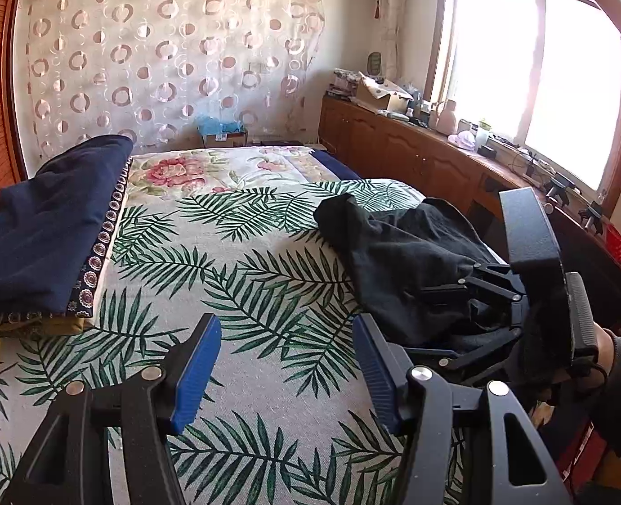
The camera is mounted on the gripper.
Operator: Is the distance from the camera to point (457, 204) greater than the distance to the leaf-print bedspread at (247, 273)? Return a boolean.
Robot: true
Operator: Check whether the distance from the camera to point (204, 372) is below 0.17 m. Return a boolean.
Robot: true
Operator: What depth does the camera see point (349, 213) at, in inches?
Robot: 12.7 in from the camera.
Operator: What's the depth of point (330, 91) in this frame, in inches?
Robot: Looks like 79.4 in.
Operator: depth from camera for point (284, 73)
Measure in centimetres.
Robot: Maybe 179.5 cm.
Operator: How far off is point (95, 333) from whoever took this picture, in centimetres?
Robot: I'd say 18.2 cm.
